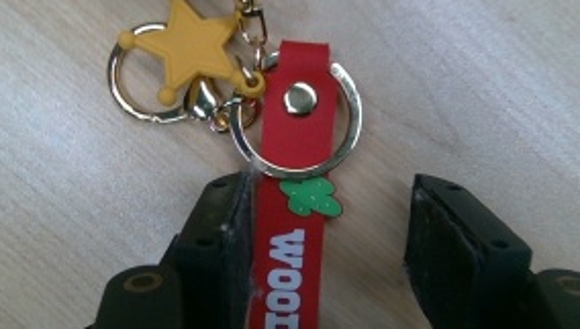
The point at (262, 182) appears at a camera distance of 10 cm.
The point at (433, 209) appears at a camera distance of 8 cm.
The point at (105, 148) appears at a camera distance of 11 cm.
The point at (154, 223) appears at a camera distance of 11 cm.
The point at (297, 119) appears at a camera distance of 10 cm.
